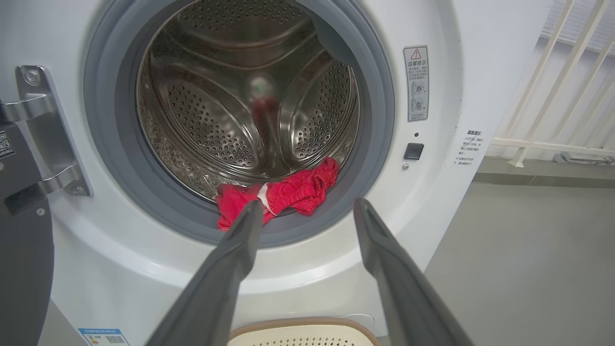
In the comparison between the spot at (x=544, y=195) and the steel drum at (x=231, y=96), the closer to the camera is the steel drum at (x=231, y=96).
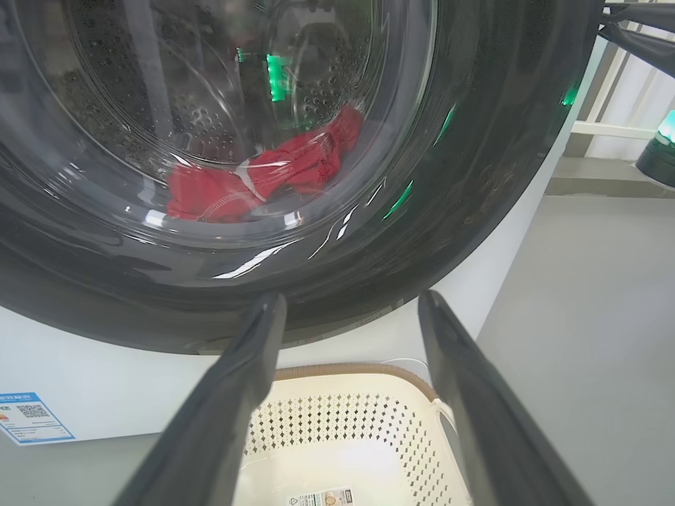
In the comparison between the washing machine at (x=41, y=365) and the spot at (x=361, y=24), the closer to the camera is the spot at (x=361, y=24).
